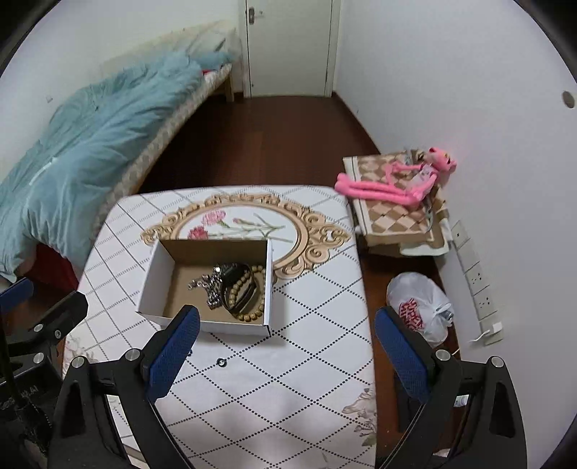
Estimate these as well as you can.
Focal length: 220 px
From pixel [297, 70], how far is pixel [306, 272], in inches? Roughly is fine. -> 88 in
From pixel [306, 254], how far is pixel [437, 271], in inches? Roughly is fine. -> 28 in
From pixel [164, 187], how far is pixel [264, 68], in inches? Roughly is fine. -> 62 in
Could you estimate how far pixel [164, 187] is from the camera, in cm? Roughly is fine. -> 113 cm
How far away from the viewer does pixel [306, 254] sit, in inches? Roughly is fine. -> 15 in
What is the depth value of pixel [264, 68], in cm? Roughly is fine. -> 167 cm
